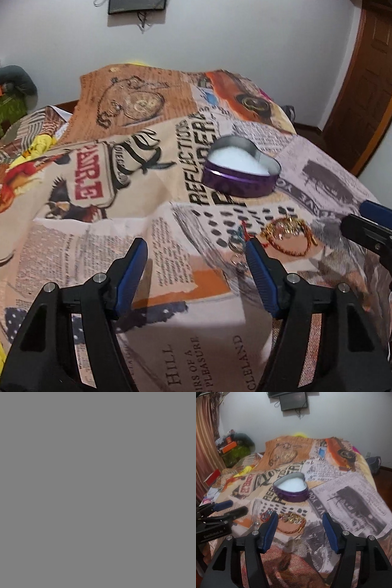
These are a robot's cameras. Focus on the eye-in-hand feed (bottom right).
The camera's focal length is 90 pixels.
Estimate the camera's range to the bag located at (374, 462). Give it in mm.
~945 mm
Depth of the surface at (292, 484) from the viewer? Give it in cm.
~26.7 cm
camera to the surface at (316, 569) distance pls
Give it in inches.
~4.0 in
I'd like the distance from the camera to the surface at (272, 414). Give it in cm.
~108.1 cm
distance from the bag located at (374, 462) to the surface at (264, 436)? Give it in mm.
~1835 mm
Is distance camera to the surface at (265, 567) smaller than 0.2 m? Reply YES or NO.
YES
